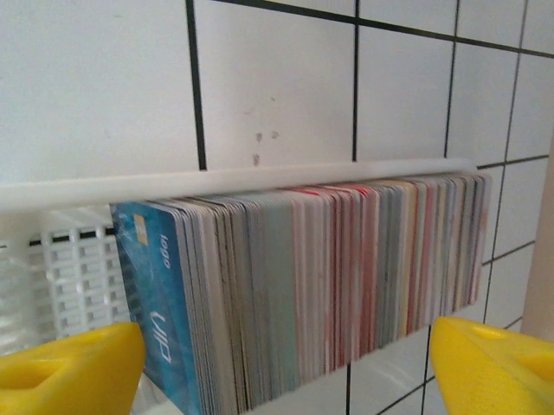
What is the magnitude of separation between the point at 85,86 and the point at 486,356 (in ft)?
0.51

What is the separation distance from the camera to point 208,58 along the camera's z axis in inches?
6.13

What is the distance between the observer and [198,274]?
0.360 feet

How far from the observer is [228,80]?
163 millimetres

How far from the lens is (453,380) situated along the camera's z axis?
0.267ft

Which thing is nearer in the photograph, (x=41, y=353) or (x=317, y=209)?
(x=41, y=353)

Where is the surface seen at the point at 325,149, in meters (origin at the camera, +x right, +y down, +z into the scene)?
(0.029, -0.037, 0.202)

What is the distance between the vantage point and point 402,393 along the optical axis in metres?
0.30

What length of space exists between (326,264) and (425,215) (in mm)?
67

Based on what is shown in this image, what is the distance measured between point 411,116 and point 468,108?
0.241ft

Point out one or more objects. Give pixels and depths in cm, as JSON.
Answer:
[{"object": "bright blue credit card", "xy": [160, 295], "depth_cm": 12.1}, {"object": "card holder", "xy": [260, 177], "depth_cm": 13.5}]

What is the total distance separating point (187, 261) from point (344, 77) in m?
0.15

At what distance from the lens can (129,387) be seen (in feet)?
0.28

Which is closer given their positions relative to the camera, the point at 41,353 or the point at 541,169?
the point at 41,353

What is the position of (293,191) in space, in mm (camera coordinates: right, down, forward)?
(7, -8, 138)

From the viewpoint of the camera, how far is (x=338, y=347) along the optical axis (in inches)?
6.07

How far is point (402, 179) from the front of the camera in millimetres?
175

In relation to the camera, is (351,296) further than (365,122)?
No
